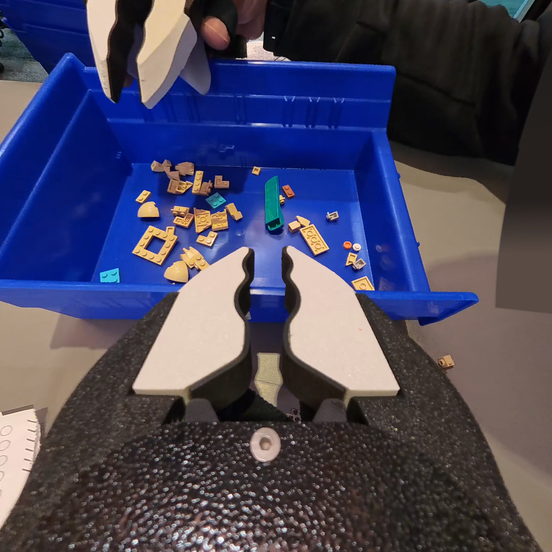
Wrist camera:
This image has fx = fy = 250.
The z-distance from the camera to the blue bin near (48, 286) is 4.8 inches.
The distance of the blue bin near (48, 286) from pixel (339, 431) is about 5.7 inches.
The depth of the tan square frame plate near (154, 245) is 9.7 inches.
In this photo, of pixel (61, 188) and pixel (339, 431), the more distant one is pixel (61, 188).
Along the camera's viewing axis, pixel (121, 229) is 9.9 inches out.
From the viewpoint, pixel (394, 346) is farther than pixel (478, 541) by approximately 1.4 inches.
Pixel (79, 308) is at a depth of 6.5 inches.
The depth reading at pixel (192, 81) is 7.2 inches.
